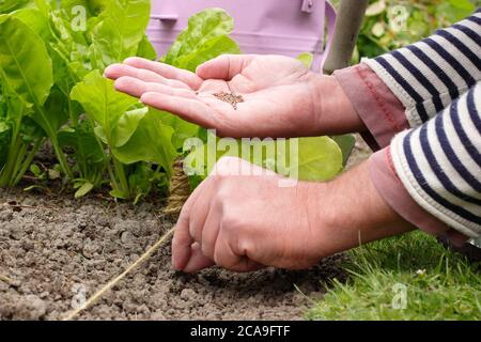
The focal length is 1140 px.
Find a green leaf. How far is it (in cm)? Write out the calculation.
Pixel: (275, 157)
Edges: (187, 155), (342, 158)
Size in pixels = sqrt((342 - 187)**2 + (158 - 155)**2) = 155 px
Physical size ~ 14.5 cm
Depth = focal length * physical size / size in pixels = 1140 * 14.5 / 155 = 106.6 cm
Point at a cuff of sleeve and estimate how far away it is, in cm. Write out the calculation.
Pixel: (404, 198)
Edges: (369, 160), (454, 243)
Size in pixels = sqrt((454 - 369)**2 + (243 - 160)**2) = 119 px
Physical size ~ 9.3 cm
Depth = focal length * physical size / size in pixels = 1140 * 9.3 / 119 = 89.1 cm
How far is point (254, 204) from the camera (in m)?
0.928
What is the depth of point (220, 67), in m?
1.081
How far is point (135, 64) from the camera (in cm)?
105.1
